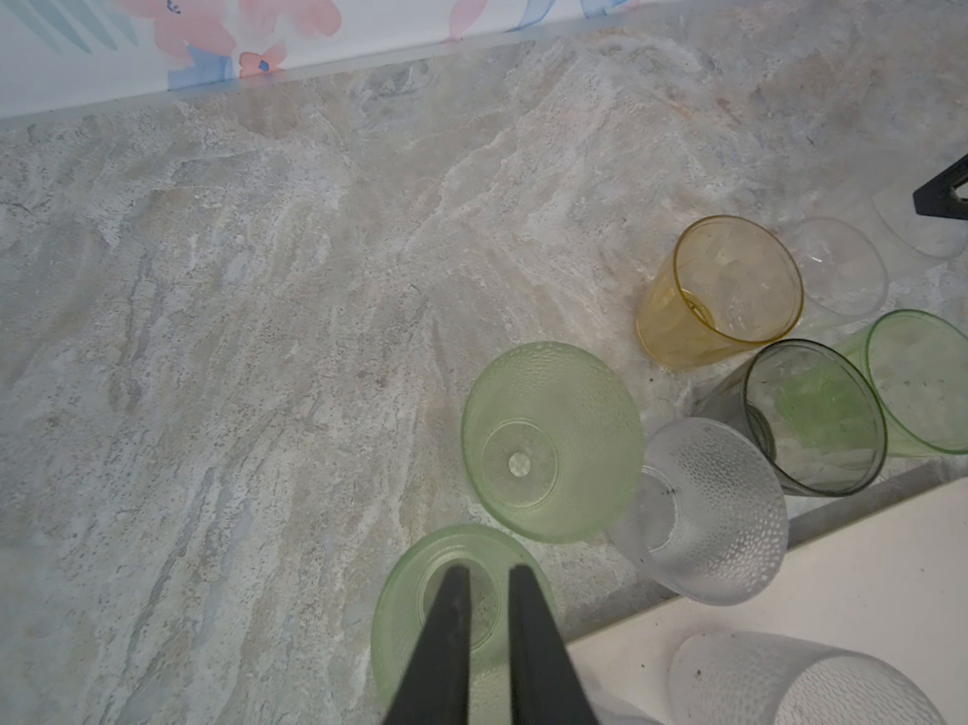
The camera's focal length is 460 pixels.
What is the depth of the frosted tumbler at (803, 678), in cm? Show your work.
True size ≈ 10.3 cm
Opposite edges: (669, 678), (908, 678)
Size in pixels = 908 - 669 = 239 px
Distance = focal length × true size / size in pixels = 460 × 10.3 / 239 = 19.8 cm
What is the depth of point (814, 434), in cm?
27.2
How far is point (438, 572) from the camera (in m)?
0.19
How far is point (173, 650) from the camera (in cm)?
23.5
